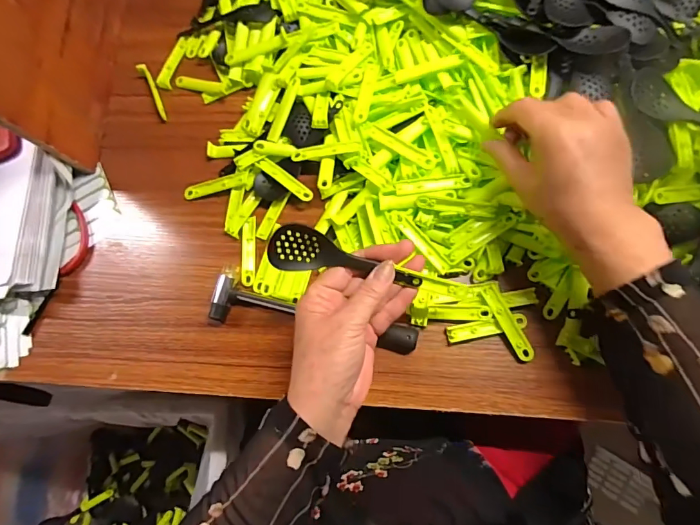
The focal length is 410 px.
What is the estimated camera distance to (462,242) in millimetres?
396

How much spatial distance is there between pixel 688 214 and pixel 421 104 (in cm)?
26.6

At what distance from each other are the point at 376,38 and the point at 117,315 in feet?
1.366

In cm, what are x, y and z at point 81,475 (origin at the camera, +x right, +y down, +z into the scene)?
(-66.3, 52.4, 100.3)

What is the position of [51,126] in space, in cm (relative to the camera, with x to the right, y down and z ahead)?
(-30.8, -14.0, 42.0)

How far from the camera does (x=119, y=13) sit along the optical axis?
520 mm

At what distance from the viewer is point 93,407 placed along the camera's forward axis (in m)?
0.637

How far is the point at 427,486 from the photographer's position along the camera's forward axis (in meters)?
0.386

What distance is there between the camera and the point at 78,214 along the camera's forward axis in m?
0.461

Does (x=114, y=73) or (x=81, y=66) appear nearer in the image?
(x=81, y=66)

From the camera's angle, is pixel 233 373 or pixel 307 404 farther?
pixel 233 373

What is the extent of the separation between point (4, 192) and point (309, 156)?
35.7cm

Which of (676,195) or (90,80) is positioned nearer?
(676,195)

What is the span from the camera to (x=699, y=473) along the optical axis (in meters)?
0.274

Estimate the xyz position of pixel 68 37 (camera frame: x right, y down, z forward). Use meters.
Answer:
(-0.310, -0.248, 0.449)

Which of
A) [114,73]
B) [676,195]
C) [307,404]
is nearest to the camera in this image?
[307,404]

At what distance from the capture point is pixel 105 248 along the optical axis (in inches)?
18.05

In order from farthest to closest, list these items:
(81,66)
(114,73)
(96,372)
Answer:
(114,73) → (81,66) → (96,372)

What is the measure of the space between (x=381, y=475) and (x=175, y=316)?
26.5 cm

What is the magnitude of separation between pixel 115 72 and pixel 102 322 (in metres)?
0.315

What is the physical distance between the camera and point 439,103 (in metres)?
0.428

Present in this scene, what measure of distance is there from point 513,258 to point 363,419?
0.872ft

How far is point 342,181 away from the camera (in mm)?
436
